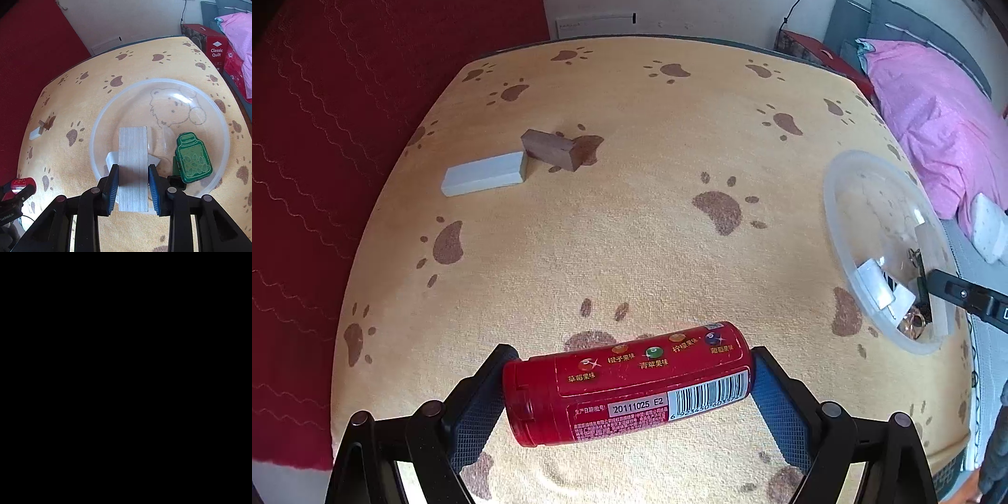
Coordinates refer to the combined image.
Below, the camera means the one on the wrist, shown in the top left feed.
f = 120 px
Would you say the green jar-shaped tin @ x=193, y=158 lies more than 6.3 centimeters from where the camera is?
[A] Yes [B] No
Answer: A
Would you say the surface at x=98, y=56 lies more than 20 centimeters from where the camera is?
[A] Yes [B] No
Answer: A
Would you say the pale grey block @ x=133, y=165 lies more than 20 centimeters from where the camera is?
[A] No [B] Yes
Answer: A
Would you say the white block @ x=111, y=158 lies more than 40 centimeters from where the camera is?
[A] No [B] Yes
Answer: A
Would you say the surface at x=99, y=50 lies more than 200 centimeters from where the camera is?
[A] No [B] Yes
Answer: A
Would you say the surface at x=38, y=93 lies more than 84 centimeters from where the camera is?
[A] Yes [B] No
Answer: B
